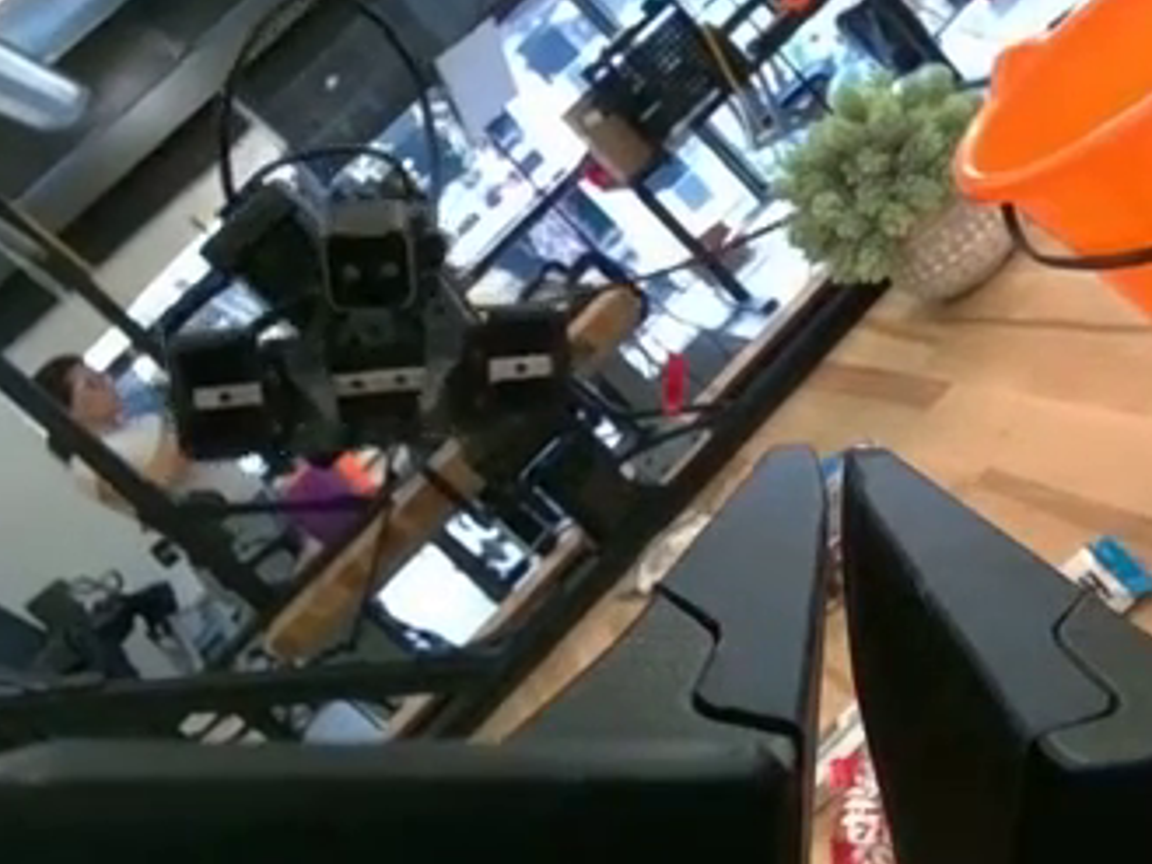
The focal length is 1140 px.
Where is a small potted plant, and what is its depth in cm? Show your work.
Pixel: (887, 225)
Edges: (865, 80), (911, 292)
Size in the image = √((911 - 865)² + (292 - 80)²) = 217 px
True size ≈ 13.2 cm
Depth = focal length × true size / size in the image = 1140 × 13.2 / 217 = 69.3 cm
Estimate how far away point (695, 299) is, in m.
4.55
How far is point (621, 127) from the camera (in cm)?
432.2
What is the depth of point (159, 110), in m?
4.34
